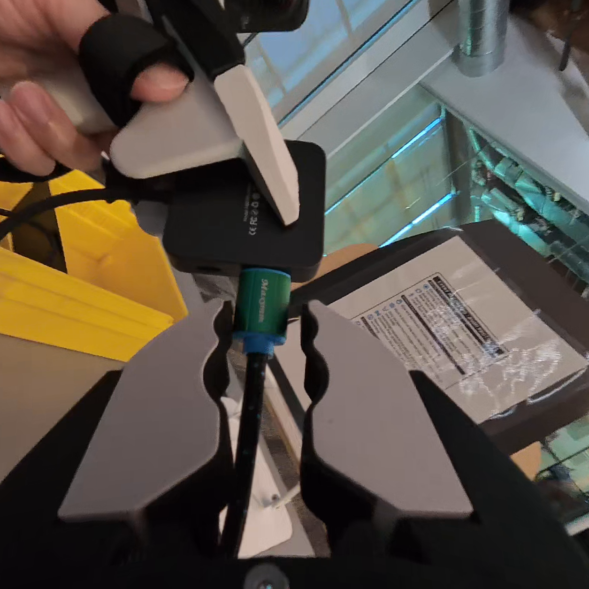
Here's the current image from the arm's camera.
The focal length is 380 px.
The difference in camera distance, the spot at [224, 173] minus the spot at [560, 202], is -323.6 centimetres.
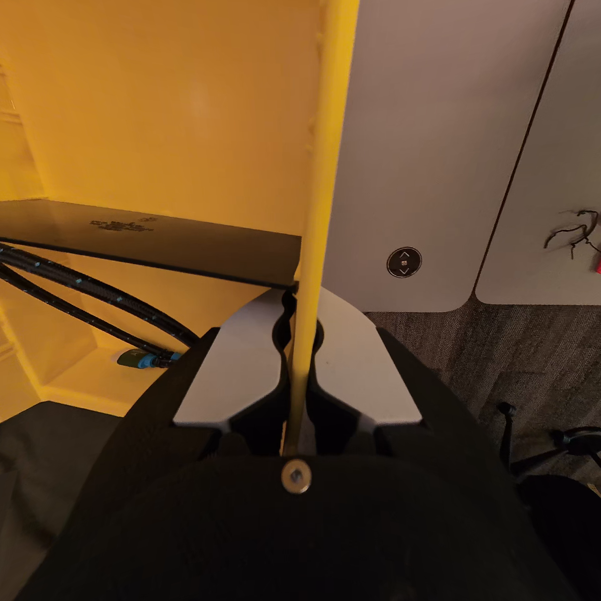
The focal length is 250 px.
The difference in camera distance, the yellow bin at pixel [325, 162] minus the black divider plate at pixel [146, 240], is -5.8 centimetres.
